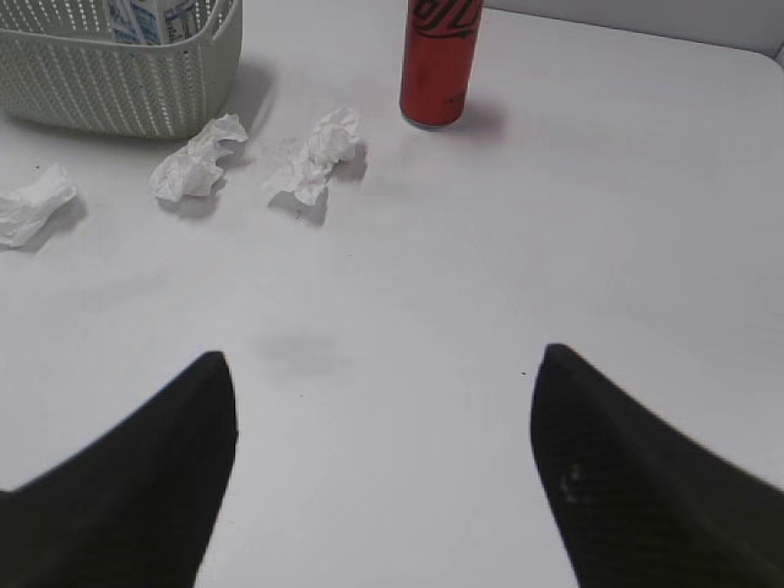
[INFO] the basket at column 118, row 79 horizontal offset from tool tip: 7in to the left
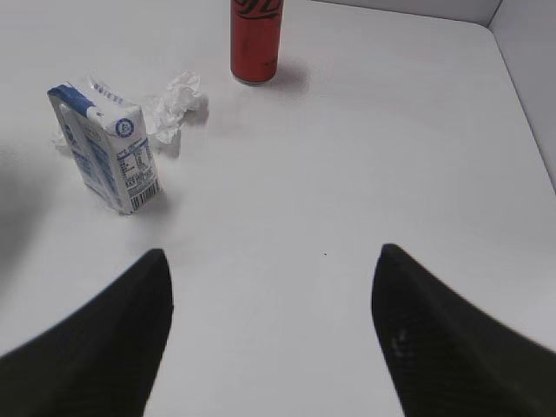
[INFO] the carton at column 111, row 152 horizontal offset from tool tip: 5in to the left
